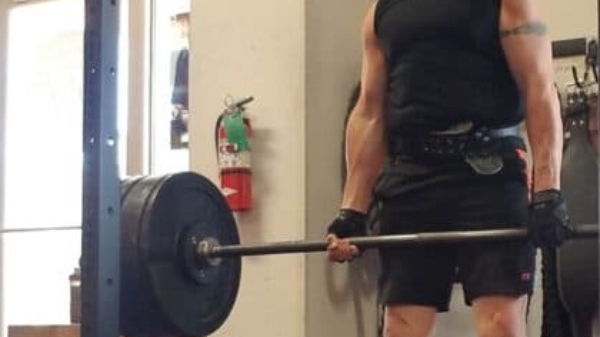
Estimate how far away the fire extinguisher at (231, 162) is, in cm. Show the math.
Edge pixels: (234, 100), (235, 212)
Real size ≈ 35.5 cm
Apparent size = √((235 - 234)² + (212 - 100)²) = 112 px
Focal length ≈ 1120 px
Depth = focal length × real size / apparent size = 1120 × 35.5 / 112 = 355.0 cm
